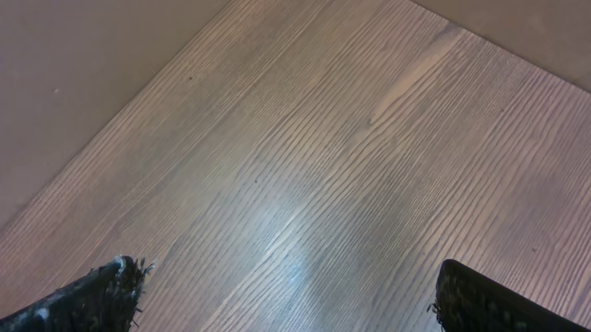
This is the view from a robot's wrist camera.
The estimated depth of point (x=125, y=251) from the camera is 48.0 centimeters.
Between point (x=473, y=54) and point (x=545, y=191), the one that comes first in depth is point (x=545, y=191).
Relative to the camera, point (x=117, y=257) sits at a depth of 47.8 centimeters.
